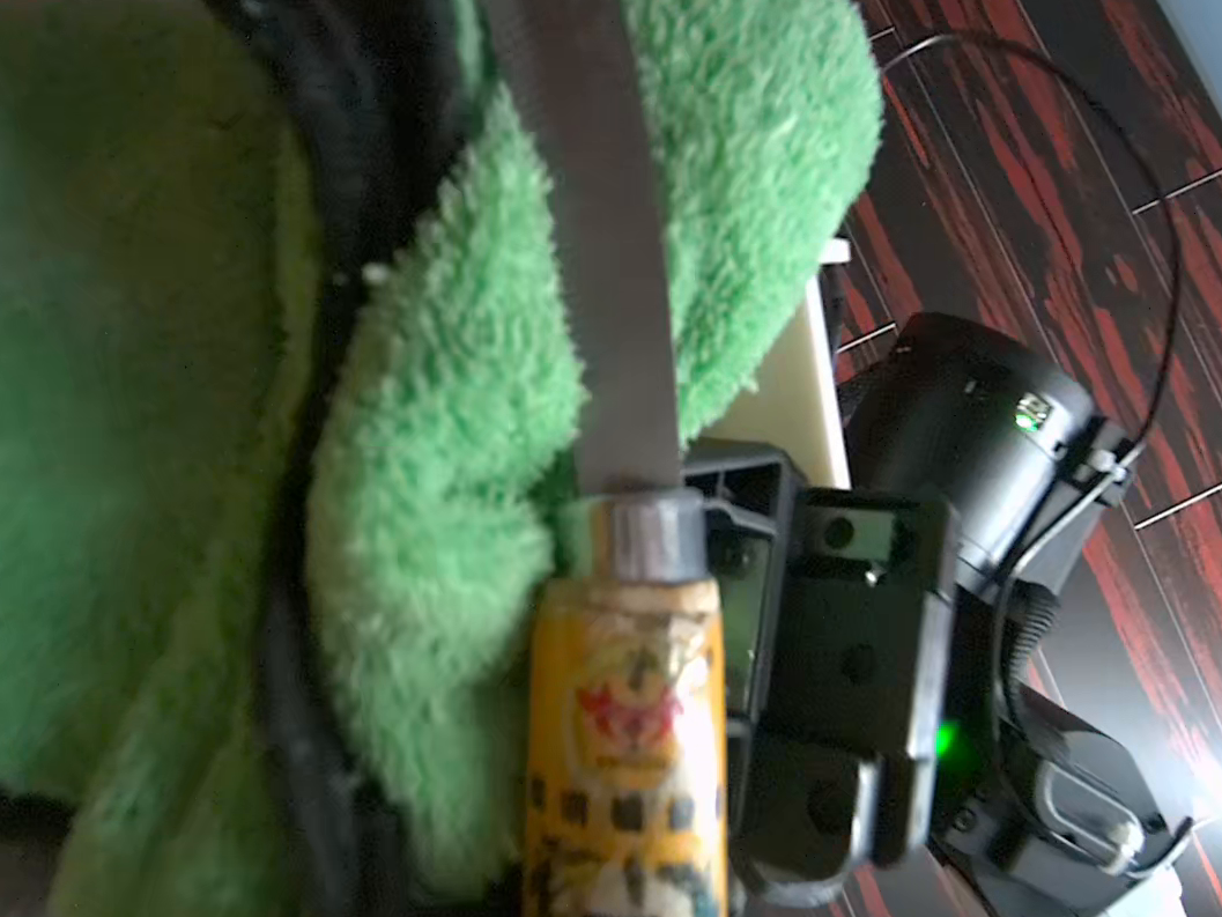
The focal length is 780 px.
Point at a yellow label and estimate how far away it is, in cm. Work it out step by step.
Location: (624, 859)
Edge pixels: (524, 901), (726, 902)
Size in the image = √((726 − 524)² + (902 − 901)²) = 202 px
Actual size ≈ 1.7 cm
Depth = focal length × actual size ÷ size in the image = 780 × 1.7 ÷ 202 = 6.6 cm
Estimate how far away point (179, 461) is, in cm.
8.2
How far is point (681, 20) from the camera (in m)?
0.077
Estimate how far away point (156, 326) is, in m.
0.084
